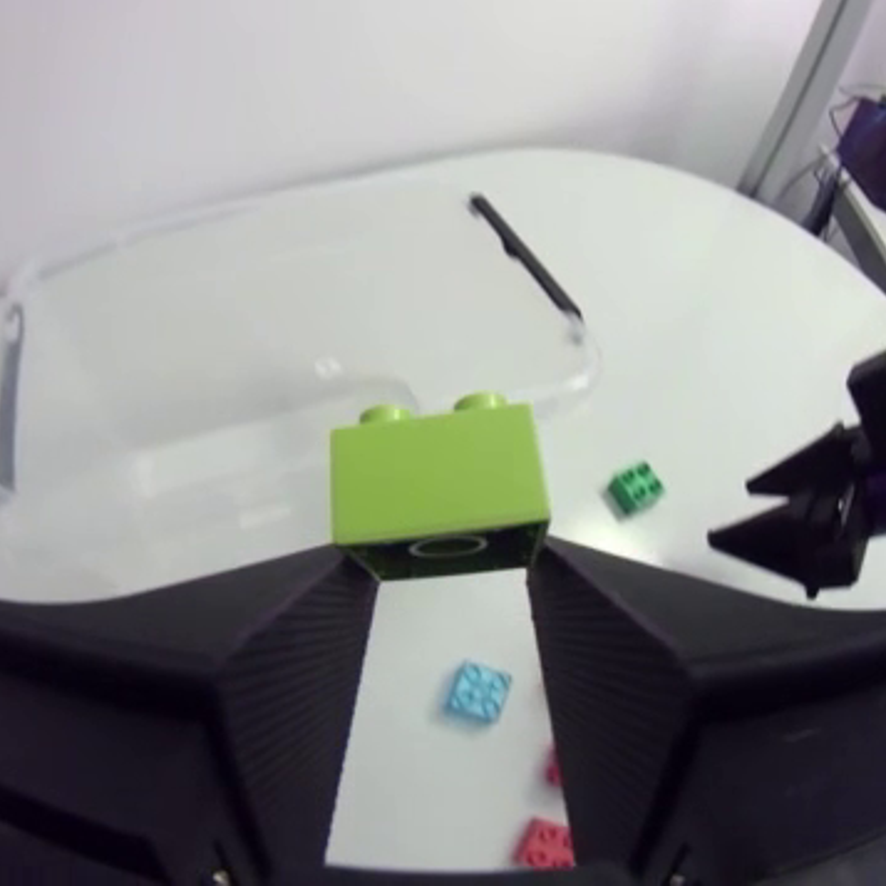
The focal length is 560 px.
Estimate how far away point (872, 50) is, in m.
0.993
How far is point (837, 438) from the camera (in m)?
0.298
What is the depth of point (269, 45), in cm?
46.3
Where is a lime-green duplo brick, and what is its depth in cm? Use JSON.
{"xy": [435, 480], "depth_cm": 9.2}
